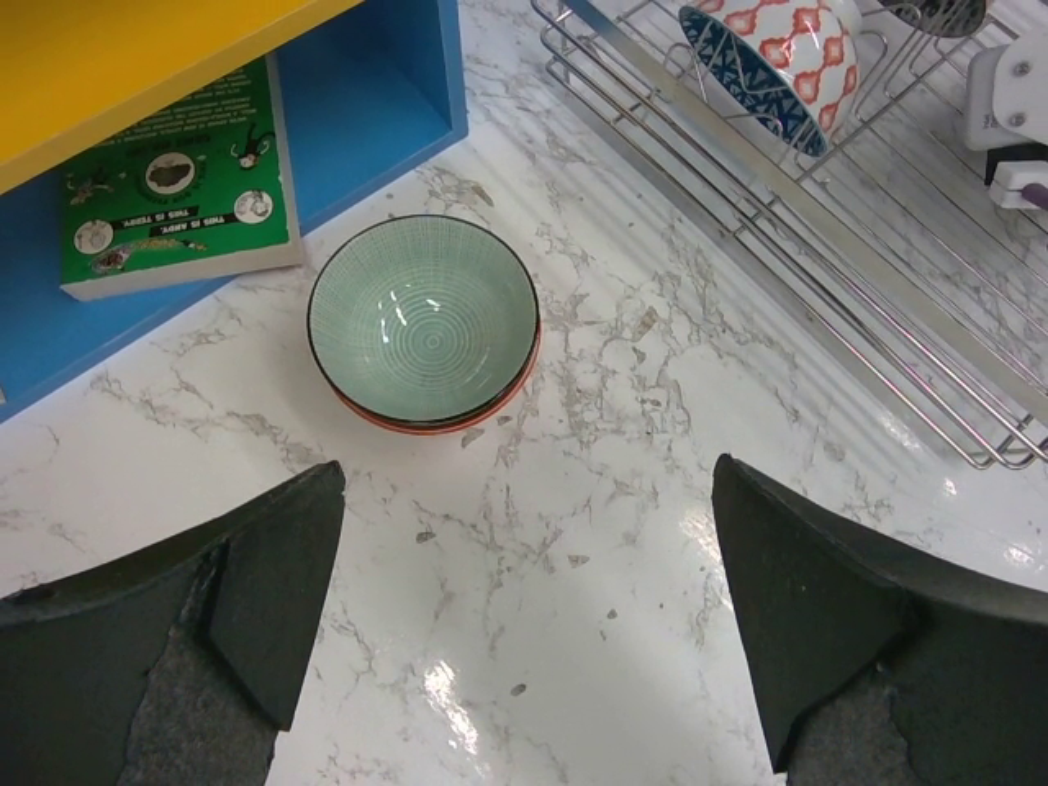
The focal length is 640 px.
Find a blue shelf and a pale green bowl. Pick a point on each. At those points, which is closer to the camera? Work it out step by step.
Blue shelf: pixel (377, 115), depth: about 42.4 cm
Pale green bowl: pixel (423, 326), depth: about 36.2 cm
Depths: 36.2 < 42.4
Closer to the camera: pale green bowl
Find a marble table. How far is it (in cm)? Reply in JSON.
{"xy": [655, 426], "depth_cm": 37.9}
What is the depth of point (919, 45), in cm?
47.3
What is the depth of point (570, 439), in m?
0.38
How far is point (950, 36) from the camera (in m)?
0.42
